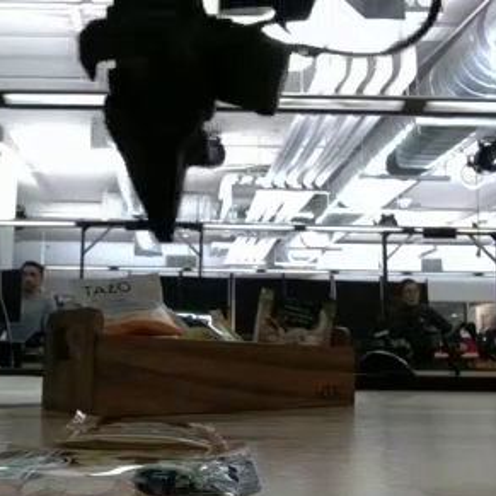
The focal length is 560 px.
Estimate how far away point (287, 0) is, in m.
0.369
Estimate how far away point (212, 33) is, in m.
0.337
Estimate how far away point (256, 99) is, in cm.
36.5
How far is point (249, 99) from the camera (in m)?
0.368
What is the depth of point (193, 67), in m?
0.290
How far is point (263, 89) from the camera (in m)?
0.348
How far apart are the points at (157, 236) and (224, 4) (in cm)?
16.4
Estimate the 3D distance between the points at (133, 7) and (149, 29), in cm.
1.4
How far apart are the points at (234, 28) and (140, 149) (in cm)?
9.1
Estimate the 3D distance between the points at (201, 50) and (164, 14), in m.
0.071
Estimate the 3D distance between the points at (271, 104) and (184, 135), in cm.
6.7
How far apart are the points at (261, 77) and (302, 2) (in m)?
0.086
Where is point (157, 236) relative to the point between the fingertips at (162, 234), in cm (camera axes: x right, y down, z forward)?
-0.3, 0.1, -0.3
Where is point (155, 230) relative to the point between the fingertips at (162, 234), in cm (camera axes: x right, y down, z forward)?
-0.4, -0.2, -0.4
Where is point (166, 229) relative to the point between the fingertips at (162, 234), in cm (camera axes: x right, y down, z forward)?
0.2, -0.3, -0.5
